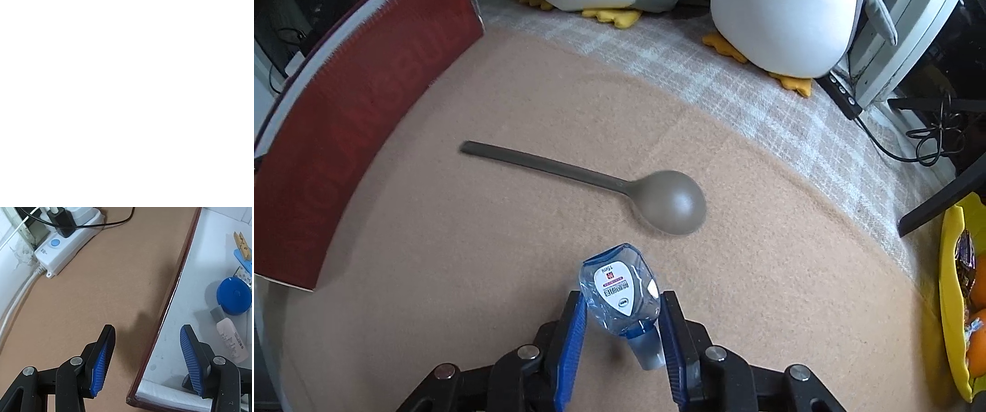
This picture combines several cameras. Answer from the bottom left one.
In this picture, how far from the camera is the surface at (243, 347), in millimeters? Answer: I'd estimate 149 mm.
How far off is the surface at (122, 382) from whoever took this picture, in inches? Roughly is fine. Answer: Depth: 7 in.
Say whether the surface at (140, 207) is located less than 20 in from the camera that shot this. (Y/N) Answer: Y
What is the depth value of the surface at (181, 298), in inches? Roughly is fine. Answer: About 8 in.
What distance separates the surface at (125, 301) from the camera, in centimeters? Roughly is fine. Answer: Roughly 21 cm from the viewpoint.
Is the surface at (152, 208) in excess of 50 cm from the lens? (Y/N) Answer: N
